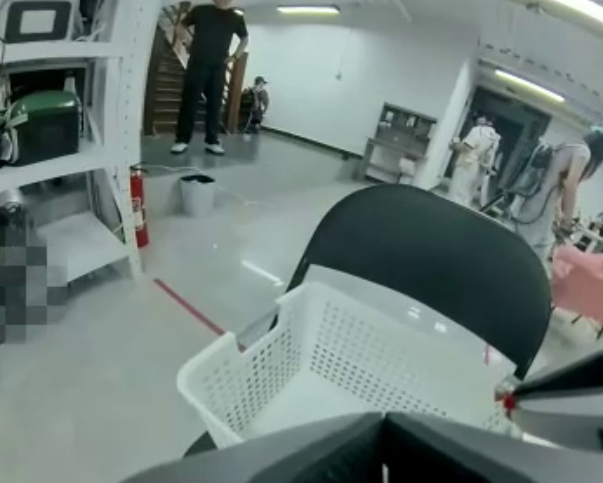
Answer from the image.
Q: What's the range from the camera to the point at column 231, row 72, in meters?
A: around 3.910 meters
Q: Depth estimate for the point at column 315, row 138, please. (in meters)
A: around 4.737 meters
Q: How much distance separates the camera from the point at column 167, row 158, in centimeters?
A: around 240.1 centimeters
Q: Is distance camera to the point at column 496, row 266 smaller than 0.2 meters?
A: no
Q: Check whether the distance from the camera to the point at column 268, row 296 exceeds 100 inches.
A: no
